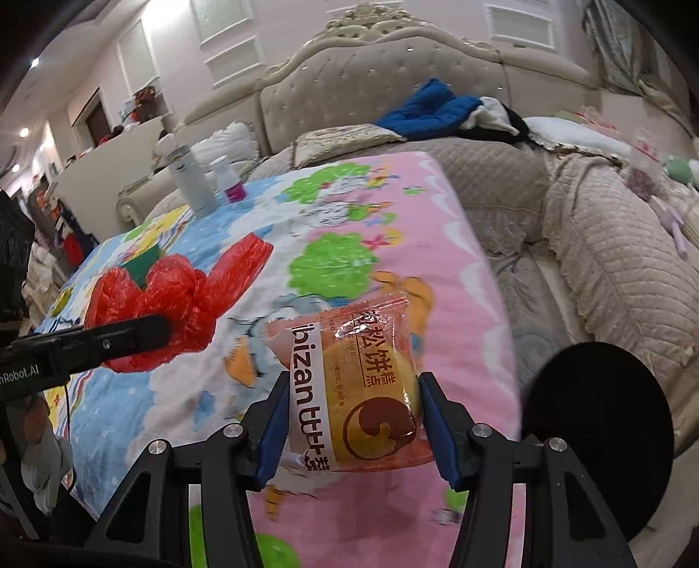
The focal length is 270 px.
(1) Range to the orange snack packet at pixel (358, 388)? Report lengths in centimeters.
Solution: 9.5cm.
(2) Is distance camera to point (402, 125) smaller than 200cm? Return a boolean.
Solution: True
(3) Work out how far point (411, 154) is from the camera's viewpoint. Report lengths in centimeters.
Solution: 45.7cm.
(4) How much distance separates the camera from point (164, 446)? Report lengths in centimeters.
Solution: 6.1cm.
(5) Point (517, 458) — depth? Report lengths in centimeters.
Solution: 6.1cm.
